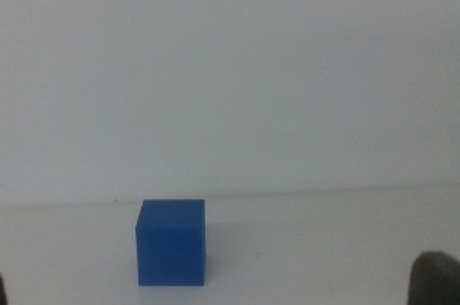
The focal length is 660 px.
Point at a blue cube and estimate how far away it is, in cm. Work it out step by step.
Pixel: (171, 220)
Opposite edges: (170, 201), (170, 285)
Span in pixels = 285 - 201 = 84 px
Actual span: about 6.7 cm
Distance = focal length * actual span / span in pixels = 660 * 6.7 / 84 = 52.6 cm
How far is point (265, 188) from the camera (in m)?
0.672
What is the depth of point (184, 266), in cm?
51.0
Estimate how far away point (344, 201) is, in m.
0.655
